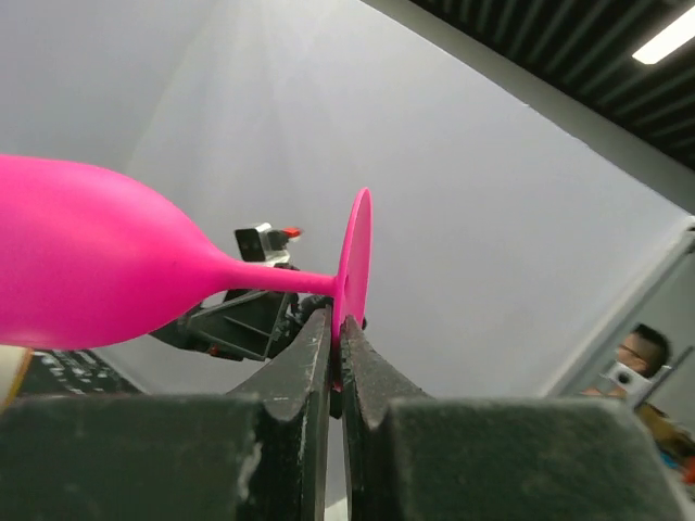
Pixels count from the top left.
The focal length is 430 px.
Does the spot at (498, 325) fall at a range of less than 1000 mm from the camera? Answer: Yes
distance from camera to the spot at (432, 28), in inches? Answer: About 133.2 in
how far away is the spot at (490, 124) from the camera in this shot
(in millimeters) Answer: About 781 mm
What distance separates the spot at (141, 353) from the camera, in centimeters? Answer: About 101.4 cm
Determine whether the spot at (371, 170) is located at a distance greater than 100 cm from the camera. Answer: No
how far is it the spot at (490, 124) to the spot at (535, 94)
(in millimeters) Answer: About 3116 mm
